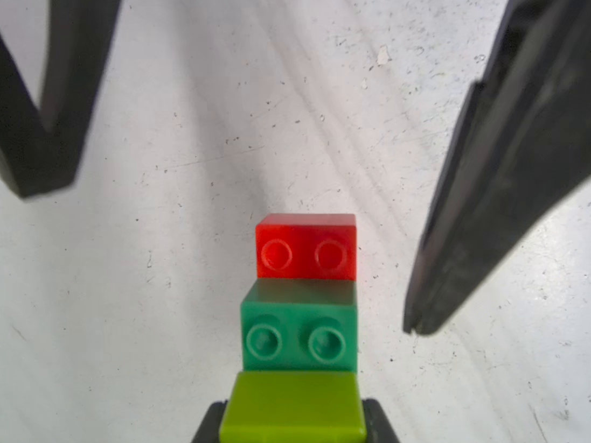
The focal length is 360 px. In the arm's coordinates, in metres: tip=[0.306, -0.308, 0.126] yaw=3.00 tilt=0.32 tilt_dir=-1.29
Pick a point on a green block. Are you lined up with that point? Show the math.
Green block: pixel (299, 339)
Going straight down, the gripper lands at: (294, 416)
Error right in the image ≈ 0.003 m
Error up in the image ≈ 0.024 m
Image right, in the arm's axes = (cos(yaw), sin(yaw)) = (cos(3.00), sin(3.00)) = (-0.990, 0.141)
Image up, in the arm's axes = (-sin(yaw), cos(yaw)) = (-0.141, -0.990)
Move = error right × image right + error up × image up = 0.003 × (-0.990, 0.141) + 0.024 × (-0.141, -0.990) = (-0.006, -0.023) m
Target = tip + move = (0.306, -0.308) + (-0.006, -0.023) = (0.300, -0.331) m
Length of the move = √((-0.006)² + (-0.023)²) = 0.024 m
Lined up (within 0.02 m)? 0.024 ≥ 0.02, so no
